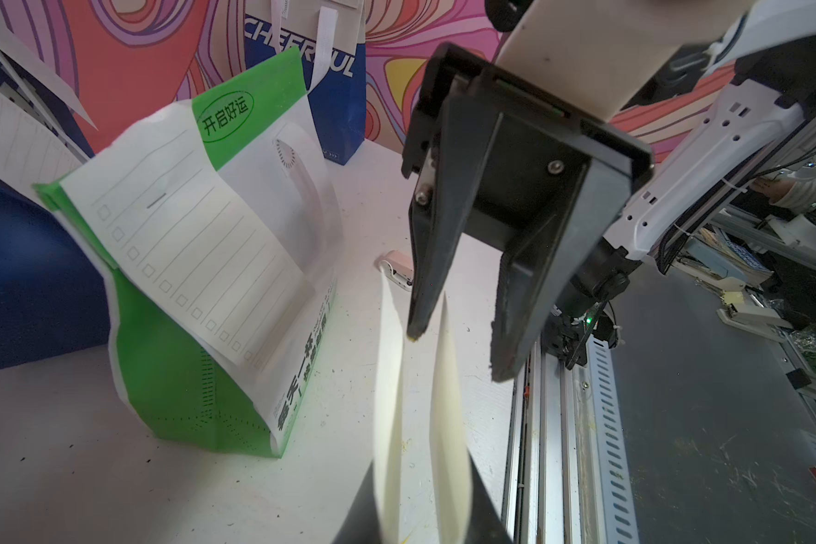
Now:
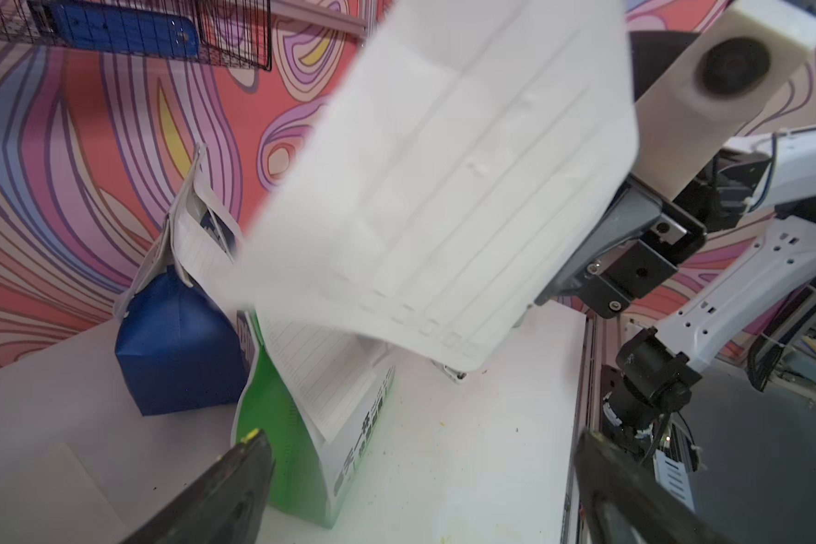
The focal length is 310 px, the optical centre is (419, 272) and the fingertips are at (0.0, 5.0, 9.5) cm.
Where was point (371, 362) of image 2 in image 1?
[308, 278]
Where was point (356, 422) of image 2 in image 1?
[296, 346]
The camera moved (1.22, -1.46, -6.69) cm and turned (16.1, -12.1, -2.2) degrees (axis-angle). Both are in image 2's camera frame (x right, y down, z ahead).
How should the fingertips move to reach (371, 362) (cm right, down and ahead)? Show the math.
Same point in image 1: (308, 278)
Lens distortion: small
Without the rotation = (308, 278) rotated by (-16.1, 12.1, 2.2) degrees = (373, 363)
Parallax in x = 373 − 371 = 2 px, too small to triangulate
Depth by eye ≈ 31.1 cm
Right of the camera ≈ -4.8 cm
Down from the camera ≈ 8.5 cm
From the fingertips = (right, down, depth) − fingertips = (-4.8, 8.5, 31.1) − (0.0, 5.0, 9.5) = (-4.8, 3.5, 21.6) cm
Is that point where the fingertips would close? no
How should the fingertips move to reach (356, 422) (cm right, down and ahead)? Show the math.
Same point in image 1: (296, 346)
Lens distortion: small, but non-square pixels can throw off triangulation
Depth by eye ≈ 30.8 cm
Right of the camera ≈ -6.3 cm
Down from the camera ≈ 14.0 cm
From the fingertips = (right, down, depth) − fingertips = (-6.3, 14.0, 30.8) − (0.0, 5.0, 9.5) = (-6.3, 9.0, 21.3) cm
Is that point where the fingertips would close? no
